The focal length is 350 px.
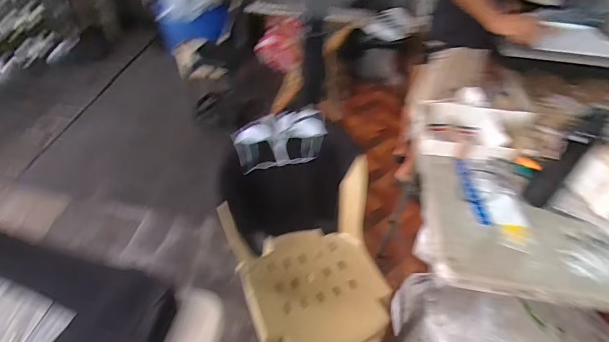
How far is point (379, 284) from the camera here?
1056 mm

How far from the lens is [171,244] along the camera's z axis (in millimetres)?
1596

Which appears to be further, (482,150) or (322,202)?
(322,202)

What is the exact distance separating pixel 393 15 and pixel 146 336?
92.16 inches

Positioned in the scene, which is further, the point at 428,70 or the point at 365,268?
the point at 428,70

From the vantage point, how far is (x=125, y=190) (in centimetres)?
179.5

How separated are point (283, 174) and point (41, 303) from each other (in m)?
0.67

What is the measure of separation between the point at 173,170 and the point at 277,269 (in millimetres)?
1125

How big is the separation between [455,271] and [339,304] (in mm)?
389

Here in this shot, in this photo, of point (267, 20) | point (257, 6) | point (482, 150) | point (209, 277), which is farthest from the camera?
point (267, 20)

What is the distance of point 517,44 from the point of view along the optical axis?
1.37m

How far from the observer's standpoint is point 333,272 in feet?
3.51

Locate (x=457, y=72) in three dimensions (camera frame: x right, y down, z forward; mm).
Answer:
(630, -404, 1458)

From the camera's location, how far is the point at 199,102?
6.906 feet

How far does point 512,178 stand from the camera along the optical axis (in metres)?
0.95

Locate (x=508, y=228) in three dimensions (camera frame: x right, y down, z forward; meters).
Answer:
(0.472, 0.134, 0.822)

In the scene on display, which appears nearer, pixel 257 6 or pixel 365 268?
pixel 365 268

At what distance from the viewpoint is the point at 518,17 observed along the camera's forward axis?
133.1 cm

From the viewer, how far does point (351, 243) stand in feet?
3.75

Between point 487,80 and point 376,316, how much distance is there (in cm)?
113.3

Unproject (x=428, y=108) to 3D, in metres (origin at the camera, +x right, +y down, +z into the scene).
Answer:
(0.364, -0.184, 1.040)

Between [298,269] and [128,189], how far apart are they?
1146 millimetres

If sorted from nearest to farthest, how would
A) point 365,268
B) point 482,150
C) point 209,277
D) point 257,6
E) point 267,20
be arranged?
point 482,150
point 365,268
point 209,277
point 257,6
point 267,20
